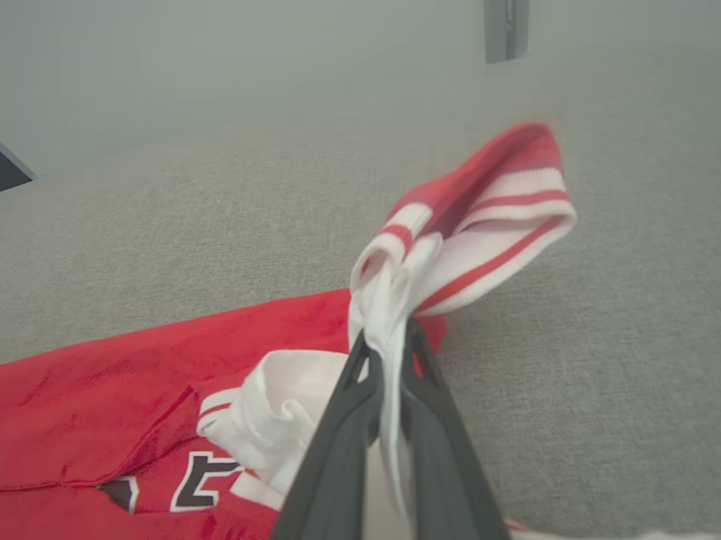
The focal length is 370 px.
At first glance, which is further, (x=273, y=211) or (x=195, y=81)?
(x=195, y=81)

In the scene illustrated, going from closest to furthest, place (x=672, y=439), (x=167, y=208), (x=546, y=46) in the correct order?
(x=672, y=439)
(x=167, y=208)
(x=546, y=46)

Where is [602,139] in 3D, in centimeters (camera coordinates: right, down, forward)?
(15.0, -8.1, 22.3)

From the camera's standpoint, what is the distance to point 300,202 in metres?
0.25

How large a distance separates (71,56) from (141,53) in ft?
0.40

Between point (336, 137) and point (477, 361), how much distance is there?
21.7 cm

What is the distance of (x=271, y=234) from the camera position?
23.9 centimetres

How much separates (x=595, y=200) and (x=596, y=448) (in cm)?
13.0

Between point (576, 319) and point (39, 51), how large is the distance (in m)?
0.88

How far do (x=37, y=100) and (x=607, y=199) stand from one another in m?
0.92

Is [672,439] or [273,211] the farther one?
[273,211]

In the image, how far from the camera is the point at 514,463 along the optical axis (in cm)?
12.8

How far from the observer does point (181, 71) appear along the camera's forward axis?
2.139ft

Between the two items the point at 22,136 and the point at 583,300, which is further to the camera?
the point at 22,136

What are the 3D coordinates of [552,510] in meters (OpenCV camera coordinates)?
(0.066, 0.083, 0.116)

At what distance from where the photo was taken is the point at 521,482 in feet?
0.41

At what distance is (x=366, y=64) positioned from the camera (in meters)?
0.62

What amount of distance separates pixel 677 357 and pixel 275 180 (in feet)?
0.85

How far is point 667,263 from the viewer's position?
159mm

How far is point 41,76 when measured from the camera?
675 mm

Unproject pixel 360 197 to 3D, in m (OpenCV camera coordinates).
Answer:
(0.000, -0.046, 0.241)

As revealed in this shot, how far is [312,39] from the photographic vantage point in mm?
599

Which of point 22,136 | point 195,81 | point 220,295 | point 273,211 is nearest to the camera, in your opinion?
point 220,295
